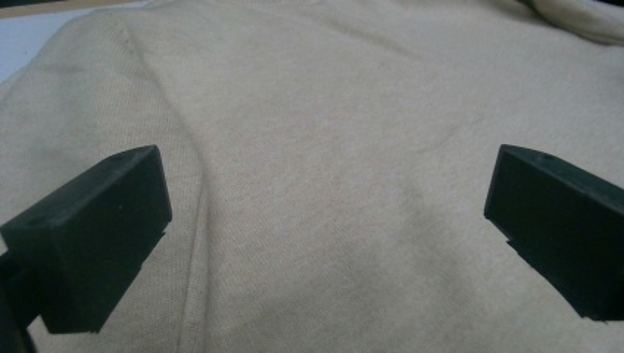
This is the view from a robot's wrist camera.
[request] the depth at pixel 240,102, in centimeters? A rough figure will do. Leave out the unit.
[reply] 20
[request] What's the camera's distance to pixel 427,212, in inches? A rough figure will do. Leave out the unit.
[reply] 6
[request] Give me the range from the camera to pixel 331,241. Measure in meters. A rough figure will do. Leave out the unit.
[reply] 0.14
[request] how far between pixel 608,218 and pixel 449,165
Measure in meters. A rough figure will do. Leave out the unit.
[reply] 0.12
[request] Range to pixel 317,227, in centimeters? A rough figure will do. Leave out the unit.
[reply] 15
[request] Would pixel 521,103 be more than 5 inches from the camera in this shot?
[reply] yes
